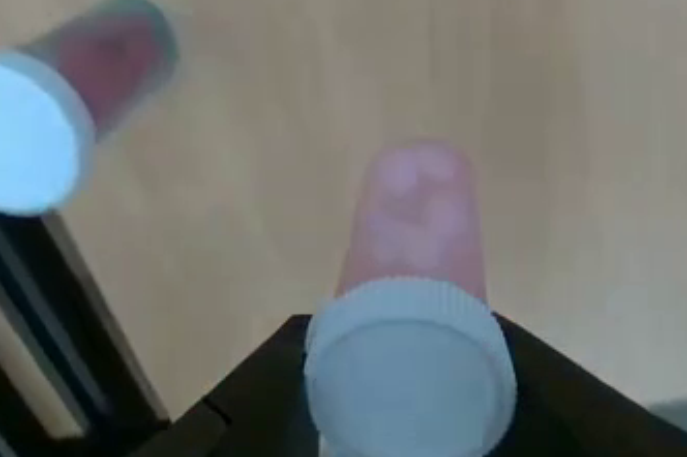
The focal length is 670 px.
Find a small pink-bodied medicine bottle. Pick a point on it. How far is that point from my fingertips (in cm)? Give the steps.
Where the fingertips would meet: at (385, 347), depth ≈ 11.0 cm
Small pink-bodied medicine bottle: at (410, 369), depth ≈ 7.9 cm
Forward = object depth - fingertip depth = 7.9 - 11.0 = -3.1 cm
Right of the fingertips ≈ 0.0 cm
Down from the fingertips ≈ -0.3 cm
Total distance = √(forward² + right² + down²) = √((-3.1)² + 0.0² + (-0.3)²) = 3.1 cm
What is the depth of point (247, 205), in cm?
18.1
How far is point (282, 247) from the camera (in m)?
0.187
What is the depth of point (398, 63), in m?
0.158
